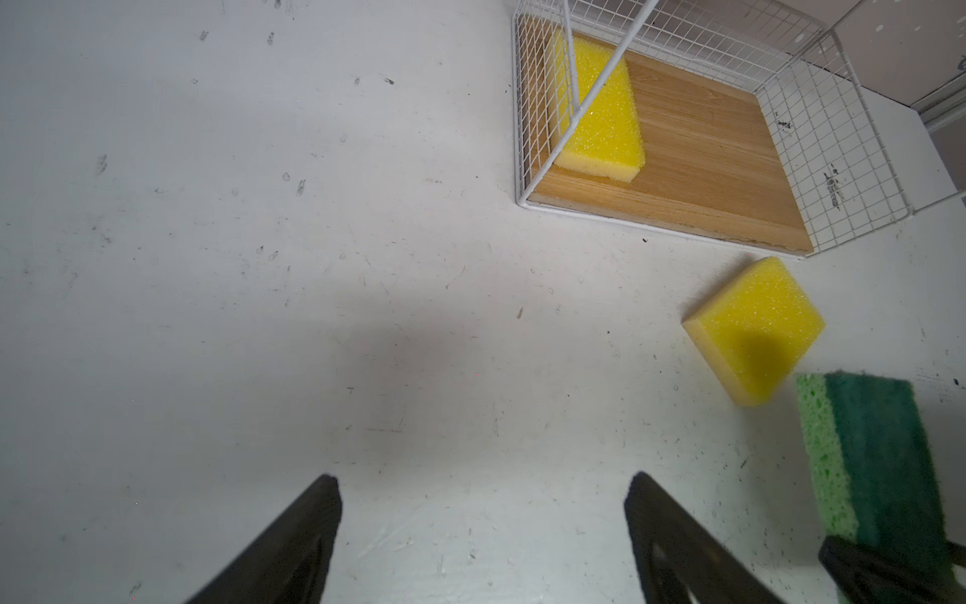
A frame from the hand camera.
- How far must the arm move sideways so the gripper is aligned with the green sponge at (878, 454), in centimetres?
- To line the gripper up with the green sponge at (878, 454), it needs to move 20.6 cm right.
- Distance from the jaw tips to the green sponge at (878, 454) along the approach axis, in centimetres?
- Counting only the direction the gripper points, the green sponge at (878, 454) is ahead of the jaw tips by 5.8 cm.
